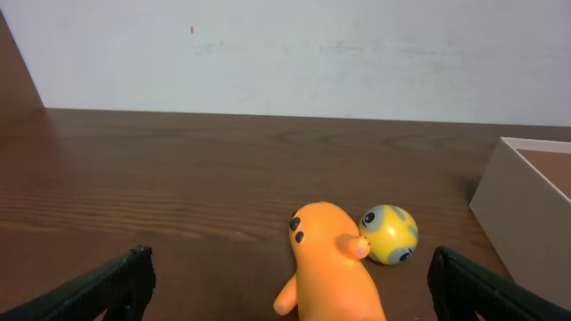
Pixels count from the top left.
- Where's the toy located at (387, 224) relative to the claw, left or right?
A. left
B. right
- B
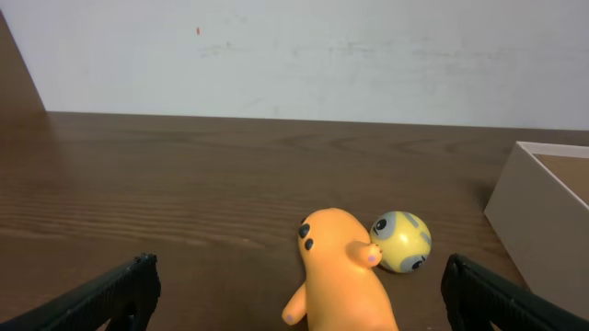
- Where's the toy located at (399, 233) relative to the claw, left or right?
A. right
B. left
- A
